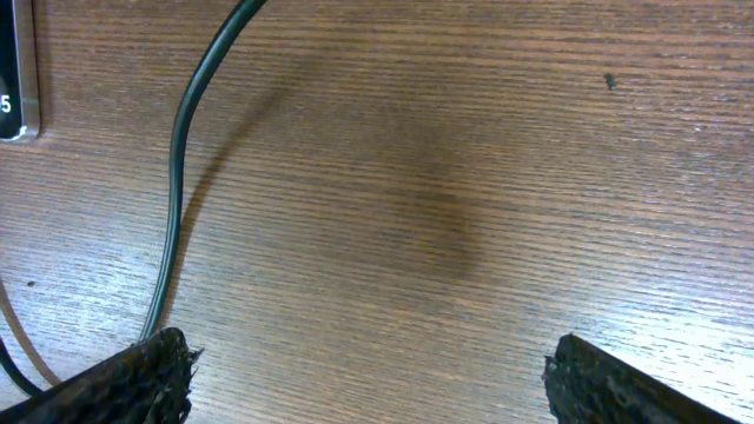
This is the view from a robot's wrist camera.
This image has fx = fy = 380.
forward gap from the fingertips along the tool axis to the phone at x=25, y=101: 0.09 m.
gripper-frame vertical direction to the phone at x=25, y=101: Up.
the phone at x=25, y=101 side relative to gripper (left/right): Left.
